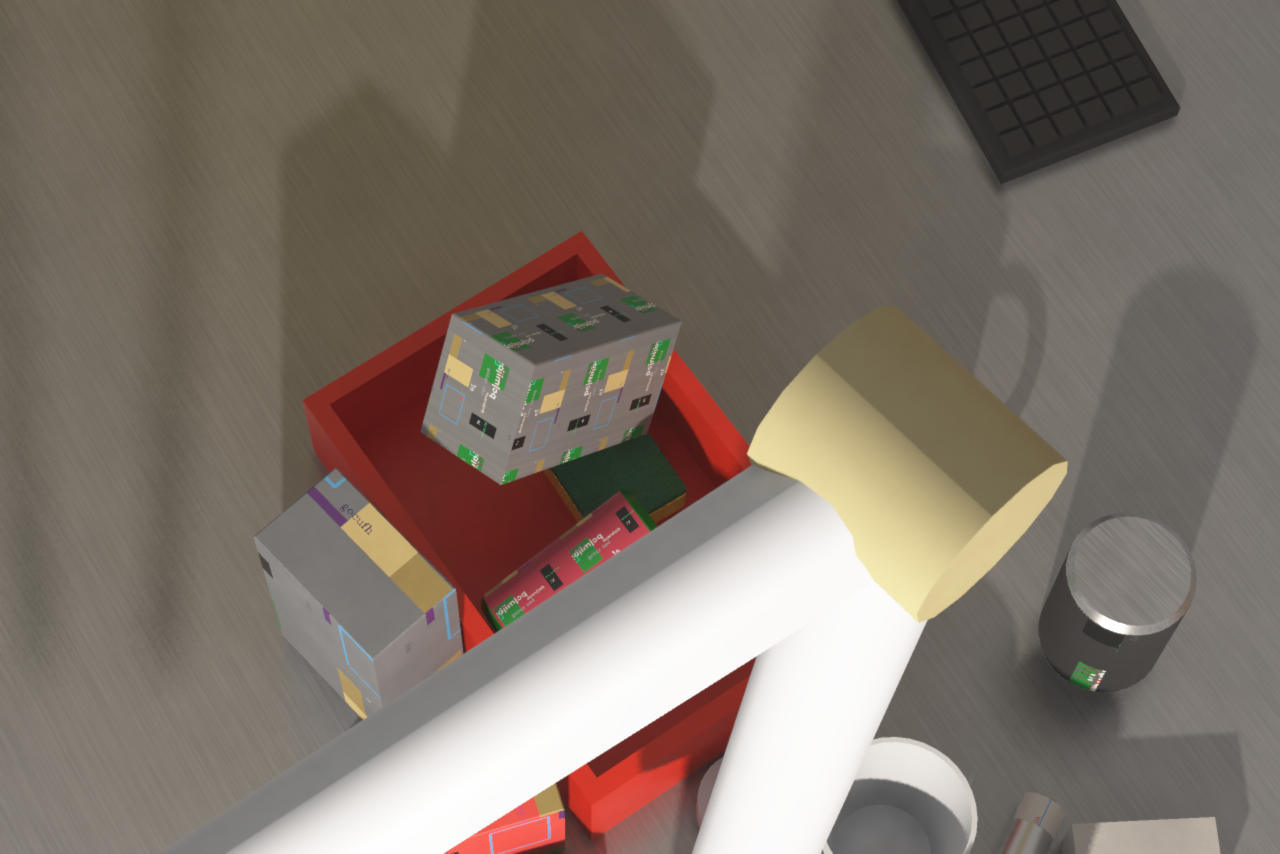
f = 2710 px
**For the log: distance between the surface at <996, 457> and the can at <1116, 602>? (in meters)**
0.7m

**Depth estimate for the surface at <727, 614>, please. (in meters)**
0.8m

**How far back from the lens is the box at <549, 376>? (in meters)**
1.5m

